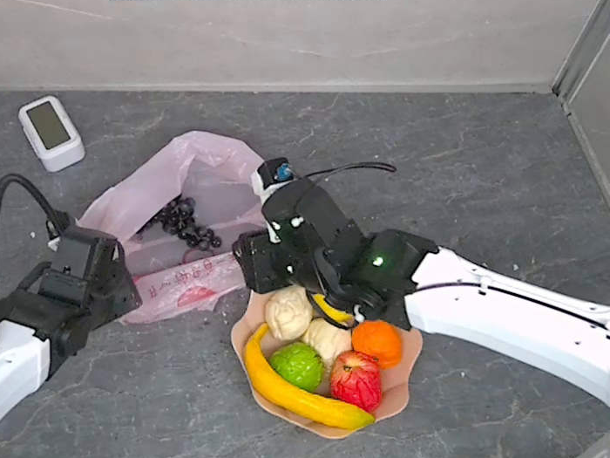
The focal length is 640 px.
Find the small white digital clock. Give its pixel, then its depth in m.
(47, 126), 1.125 m
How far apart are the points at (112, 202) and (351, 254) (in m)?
0.457
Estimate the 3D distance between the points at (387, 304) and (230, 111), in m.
0.682
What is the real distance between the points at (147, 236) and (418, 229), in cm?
44.0
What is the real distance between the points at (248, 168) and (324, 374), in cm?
31.8
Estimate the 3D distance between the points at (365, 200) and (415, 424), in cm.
36.2
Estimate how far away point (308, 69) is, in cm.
123.4
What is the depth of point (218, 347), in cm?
91.0
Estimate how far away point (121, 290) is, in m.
0.784
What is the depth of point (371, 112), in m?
1.200
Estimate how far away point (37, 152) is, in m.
1.098
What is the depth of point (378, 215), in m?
1.055
